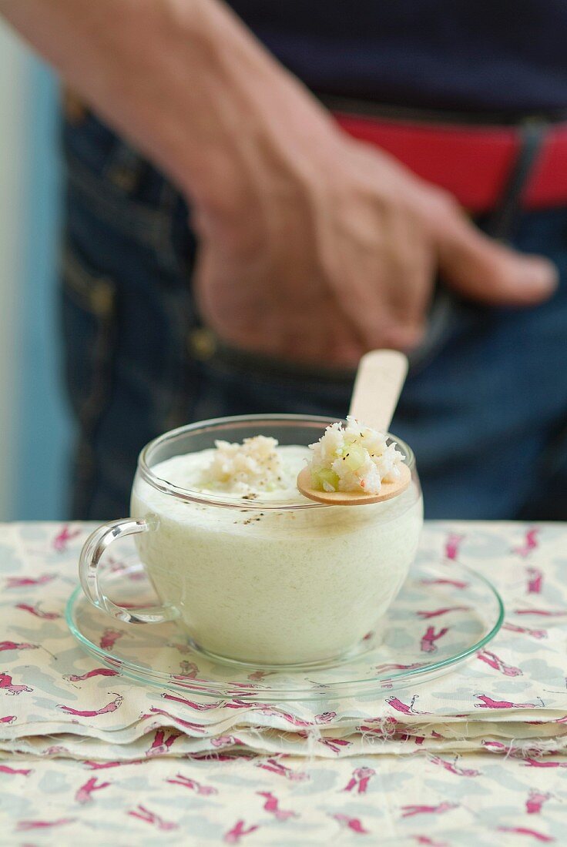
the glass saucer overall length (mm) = 133
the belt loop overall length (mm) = 61
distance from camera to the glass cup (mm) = 461
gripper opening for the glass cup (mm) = 98
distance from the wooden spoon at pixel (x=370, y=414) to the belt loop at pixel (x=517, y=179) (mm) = 259
